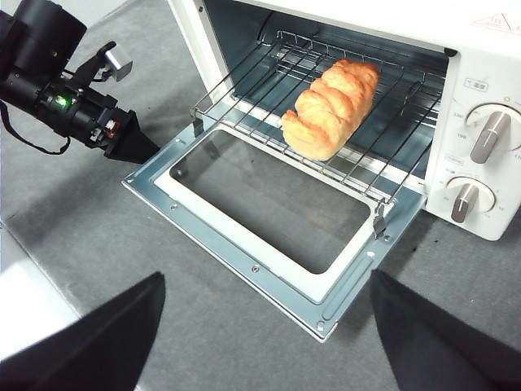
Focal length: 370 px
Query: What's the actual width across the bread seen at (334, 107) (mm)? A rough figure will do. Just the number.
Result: 57
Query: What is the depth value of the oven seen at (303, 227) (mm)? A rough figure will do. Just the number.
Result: 405
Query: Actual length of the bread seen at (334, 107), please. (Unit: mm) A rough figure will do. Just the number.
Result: 112
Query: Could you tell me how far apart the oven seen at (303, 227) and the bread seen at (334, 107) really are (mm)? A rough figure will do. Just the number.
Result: 141
